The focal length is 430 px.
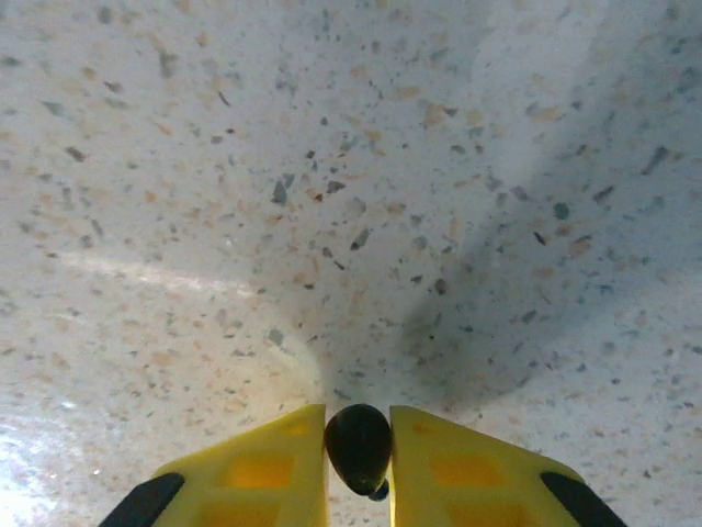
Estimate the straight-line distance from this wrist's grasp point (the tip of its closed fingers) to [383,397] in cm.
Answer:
0.9

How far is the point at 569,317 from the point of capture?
0.275 feet

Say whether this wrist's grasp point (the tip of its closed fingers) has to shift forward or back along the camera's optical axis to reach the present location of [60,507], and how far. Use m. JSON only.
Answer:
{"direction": "forward", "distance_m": 0.032}

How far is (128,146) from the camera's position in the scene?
0.231 ft

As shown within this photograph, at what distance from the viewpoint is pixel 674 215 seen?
0.072 meters

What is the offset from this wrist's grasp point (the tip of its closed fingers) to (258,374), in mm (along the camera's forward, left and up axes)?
(2, 22, 11)

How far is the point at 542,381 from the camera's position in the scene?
0.303 feet

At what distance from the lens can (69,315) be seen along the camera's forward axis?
89 mm

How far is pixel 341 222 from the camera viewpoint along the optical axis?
0.076 m

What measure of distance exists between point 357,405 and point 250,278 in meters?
0.034

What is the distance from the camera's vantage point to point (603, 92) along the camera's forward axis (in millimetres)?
63

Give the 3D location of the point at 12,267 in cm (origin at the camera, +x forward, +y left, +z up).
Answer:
(8.3, 6.7, 0.0)

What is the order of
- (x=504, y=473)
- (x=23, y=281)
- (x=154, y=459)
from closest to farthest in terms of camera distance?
(x=504, y=473), (x=23, y=281), (x=154, y=459)

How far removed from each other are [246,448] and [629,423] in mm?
86

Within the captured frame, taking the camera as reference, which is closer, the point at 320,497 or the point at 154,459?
the point at 320,497

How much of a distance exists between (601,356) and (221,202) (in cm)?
8.1

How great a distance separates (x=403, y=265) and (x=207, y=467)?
46mm

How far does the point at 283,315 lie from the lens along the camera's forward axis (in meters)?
0.086

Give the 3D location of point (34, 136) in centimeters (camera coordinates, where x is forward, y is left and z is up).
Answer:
(7.0, 5.3, 2.2)

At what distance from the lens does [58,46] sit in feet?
0.208

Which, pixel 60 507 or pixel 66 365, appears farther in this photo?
pixel 60 507

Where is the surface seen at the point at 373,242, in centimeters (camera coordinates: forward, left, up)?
(7.7, -0.4, 0.5)

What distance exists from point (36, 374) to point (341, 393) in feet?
0.232

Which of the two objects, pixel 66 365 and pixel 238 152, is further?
pixel 66 365

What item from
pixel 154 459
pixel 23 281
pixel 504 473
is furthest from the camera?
pixel 154 459

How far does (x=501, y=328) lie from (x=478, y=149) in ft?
0.121

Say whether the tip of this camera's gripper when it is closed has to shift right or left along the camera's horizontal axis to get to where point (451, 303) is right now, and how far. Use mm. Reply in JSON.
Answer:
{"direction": "right", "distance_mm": 18}
